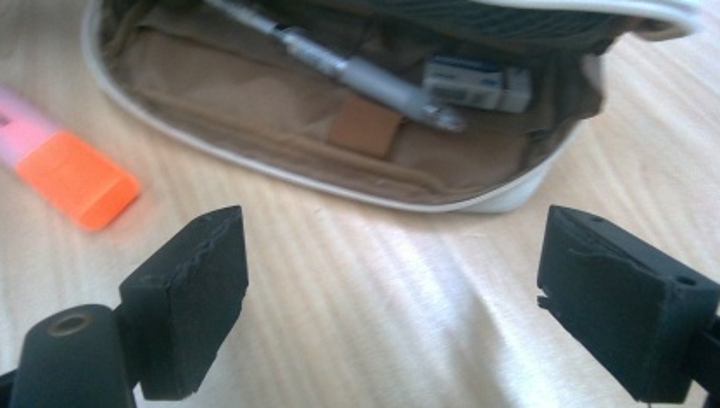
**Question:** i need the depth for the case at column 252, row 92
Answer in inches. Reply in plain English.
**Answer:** The camera is 6.9 inches from the case at column 252, row 92.

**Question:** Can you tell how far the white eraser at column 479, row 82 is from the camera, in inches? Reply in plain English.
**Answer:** Somewhere near 6.1 inches.

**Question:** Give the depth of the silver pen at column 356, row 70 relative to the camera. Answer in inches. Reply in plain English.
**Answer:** Estimated at 6.5 inches.

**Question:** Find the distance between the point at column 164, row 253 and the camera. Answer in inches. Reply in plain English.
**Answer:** 2.8 inches.

